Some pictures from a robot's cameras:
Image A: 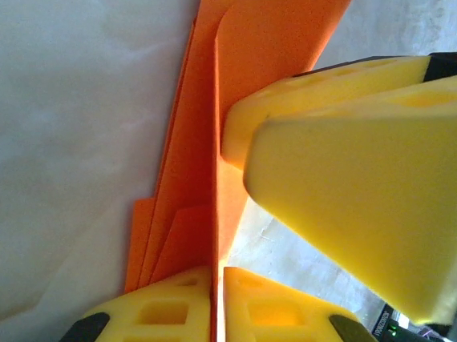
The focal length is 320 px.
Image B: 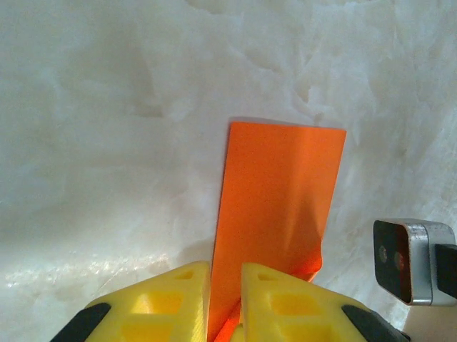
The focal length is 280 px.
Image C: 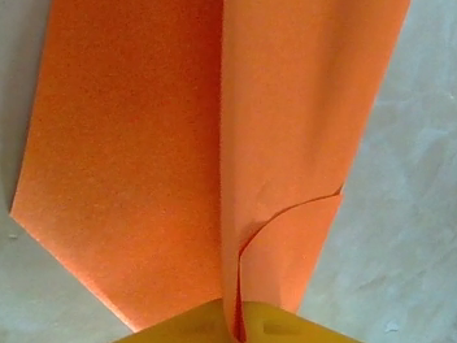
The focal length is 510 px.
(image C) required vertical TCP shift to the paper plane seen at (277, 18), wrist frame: 5 cm up
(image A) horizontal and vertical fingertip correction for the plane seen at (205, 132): 0 cm left and 4 cm up
